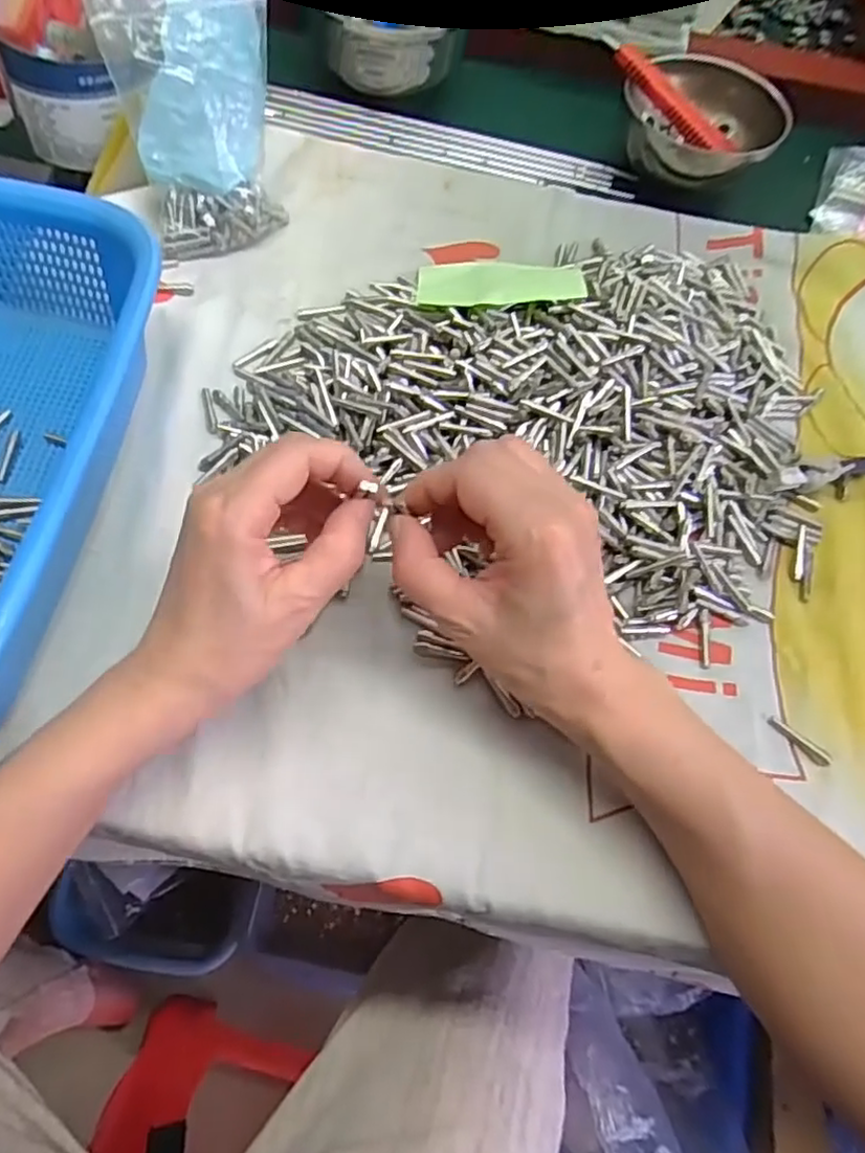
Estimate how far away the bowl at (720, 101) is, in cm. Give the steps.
Edge pixels: (628, 124), (794, 123)
True span ≈ 11.4 cm
Apparent span = sqrt((794 - 628)^2 + (124 - 123)^2) = 166 px
Focal length ≈ 680 px
Distance = focal length * true span / apparent span = 680 * 11.4 / 166 = 46.7 cm
